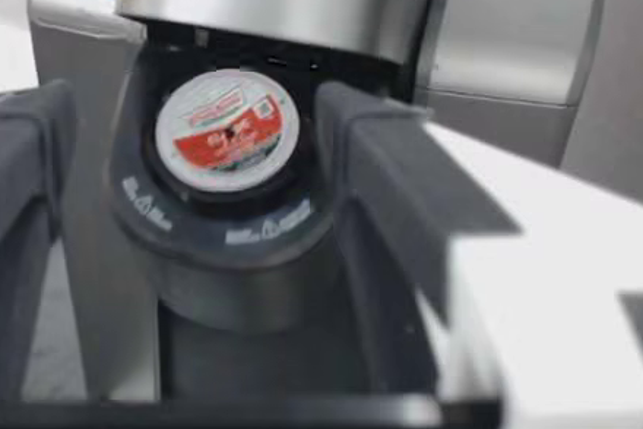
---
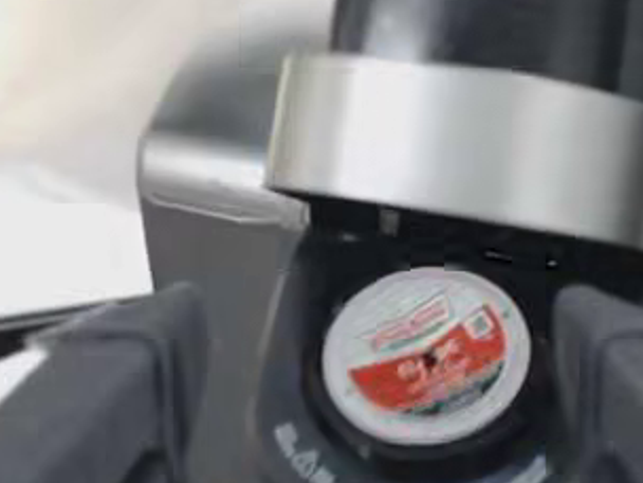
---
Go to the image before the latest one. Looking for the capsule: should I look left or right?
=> Left.
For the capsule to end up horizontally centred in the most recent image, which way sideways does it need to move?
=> Left.
